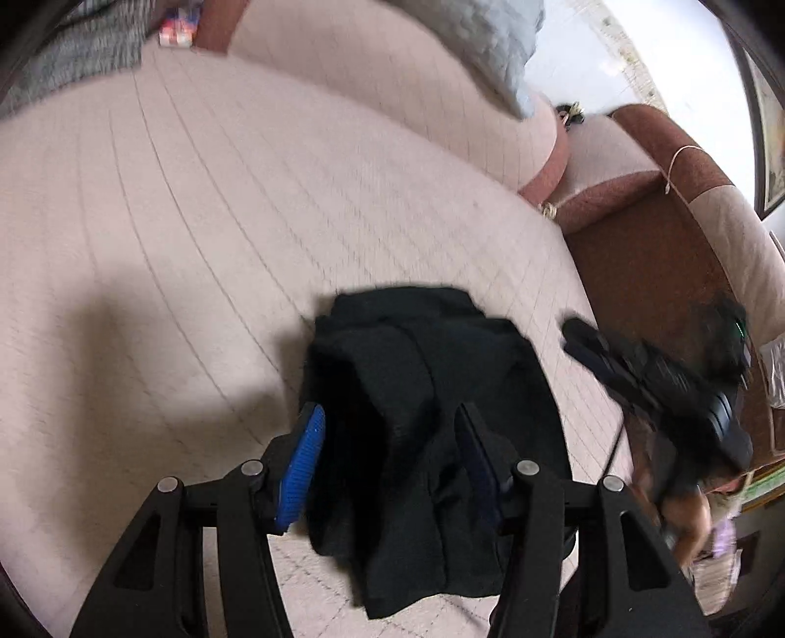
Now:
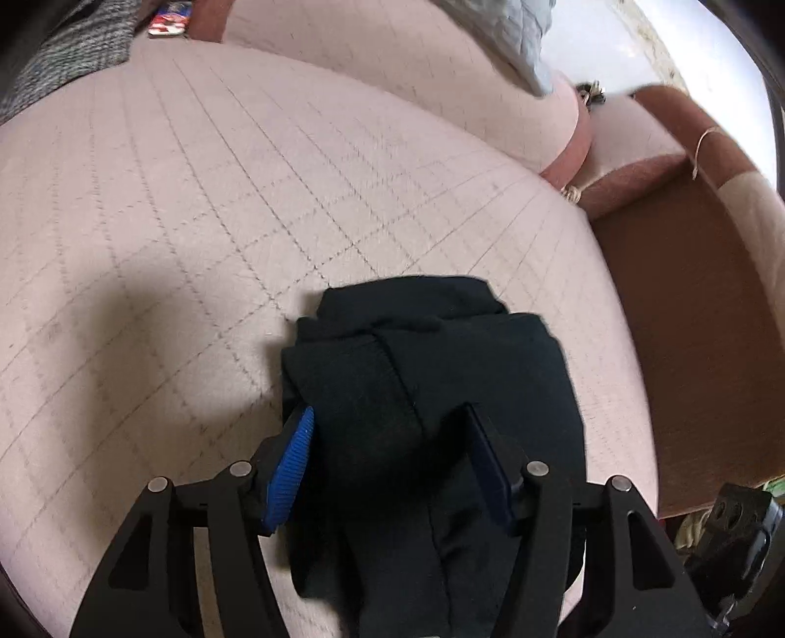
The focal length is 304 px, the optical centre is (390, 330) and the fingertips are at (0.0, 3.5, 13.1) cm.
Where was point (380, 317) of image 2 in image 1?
[380, 320]
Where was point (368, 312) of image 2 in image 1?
[371, 314]
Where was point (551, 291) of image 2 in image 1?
[526, 299]
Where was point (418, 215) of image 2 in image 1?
[408, 230]
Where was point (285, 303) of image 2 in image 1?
[301, 304]
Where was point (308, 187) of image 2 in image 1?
[315, 202]
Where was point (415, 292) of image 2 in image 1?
[408, 299]
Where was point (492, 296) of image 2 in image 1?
[473, 304]
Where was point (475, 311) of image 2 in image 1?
[458, 317]
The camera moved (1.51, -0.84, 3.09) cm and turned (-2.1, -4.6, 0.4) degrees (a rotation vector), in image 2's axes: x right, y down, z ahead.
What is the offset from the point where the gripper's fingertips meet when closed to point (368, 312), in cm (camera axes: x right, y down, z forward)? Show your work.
Match in image 1: (371, 314)
Lens distortion: small
Corrected for the turn = (371, 314) rotated by (2.1, 4.6, -0.4) degrees = (395, 303)
Shift in x = 395 - 368 = 27 px
Pixels from centre = 395 - 390 = 5 px
Depth = (focal length × move right - pixels from centre × move ahead) / shift = (304 × 1.51 - 5 × 3.09) / 27 = (459.04 - 15.45) / 27 = 443.59 / 27 = 16.4 cm
Right of the camera = (x - centre x) × depth / focal length = (368 - 390) × 16.4 / 304 = -1.2 cm
Down from the camera = (y - centre y) × depth / focal length = (312 - 330) × 16.4 / 304 = -1.0 cm
Offset = (right, down, depth) - fingertips = (-1.2, -1.0, 16.4) - (0.0, 3.5, 13.1) = (-1.2, -4.5, 3.3) cm
Would the fingertips close on that exact spot? no
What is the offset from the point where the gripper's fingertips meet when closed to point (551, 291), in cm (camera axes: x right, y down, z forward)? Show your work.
Match in image 1: (526, 299)
Lens distortion: too large to triangulate
Estimated depth ≈ 30.2 cm
Right of the camera ≈ 18.0 cm
Down from the camera ≈ -4.4 cm
Offset = (right, down, depth) - fingertips = (18.0, -4.4, 30.2) - (0.0, 3.5, 13.1) = (18.0, -7.9, 17.1) cm
Would the fingertips close on that exact spot? no
